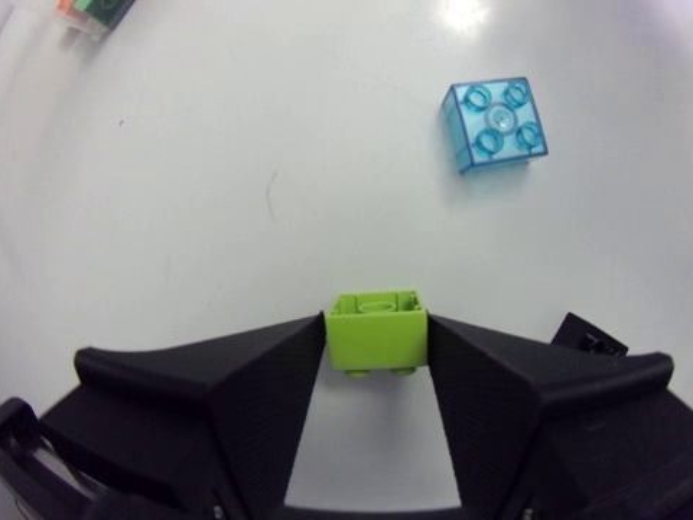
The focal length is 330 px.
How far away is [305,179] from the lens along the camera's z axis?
0.128 metres

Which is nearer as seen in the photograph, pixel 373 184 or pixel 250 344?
pixel 250 344

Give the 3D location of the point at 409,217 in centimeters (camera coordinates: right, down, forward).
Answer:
(2.4, -1.6, 12.5)

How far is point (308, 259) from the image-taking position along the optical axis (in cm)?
13.2

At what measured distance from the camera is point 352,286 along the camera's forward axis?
0.131 meters

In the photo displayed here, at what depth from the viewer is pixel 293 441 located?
7.8cm

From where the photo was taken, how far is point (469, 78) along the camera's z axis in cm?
11.4

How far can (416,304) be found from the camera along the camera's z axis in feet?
0.361

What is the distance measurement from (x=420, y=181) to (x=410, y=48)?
0.059m

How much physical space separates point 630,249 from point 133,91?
269mm

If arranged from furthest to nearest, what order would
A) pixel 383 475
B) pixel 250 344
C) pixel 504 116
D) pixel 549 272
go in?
pixel 383 475 → pixel 549 272 → pixel 504 116 → pixel 250 344

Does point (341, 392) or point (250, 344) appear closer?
point (250, 344)

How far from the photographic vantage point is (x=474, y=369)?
0.064m

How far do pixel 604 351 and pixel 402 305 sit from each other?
9.1 centimetres

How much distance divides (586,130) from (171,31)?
21.8cm

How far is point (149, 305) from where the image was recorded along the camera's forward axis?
0.146 metres

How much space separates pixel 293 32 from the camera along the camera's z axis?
12.1 cm

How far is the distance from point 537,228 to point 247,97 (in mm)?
137

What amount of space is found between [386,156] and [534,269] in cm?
7.8

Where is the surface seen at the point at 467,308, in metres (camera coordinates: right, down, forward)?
(0.049, 0.020, 0.126)

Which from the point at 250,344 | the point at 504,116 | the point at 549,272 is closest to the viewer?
the point at 250,344

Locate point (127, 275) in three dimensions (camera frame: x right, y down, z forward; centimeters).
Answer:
(-11.6, 1.0, 14.6)

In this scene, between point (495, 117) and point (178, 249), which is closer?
point (495, 117)
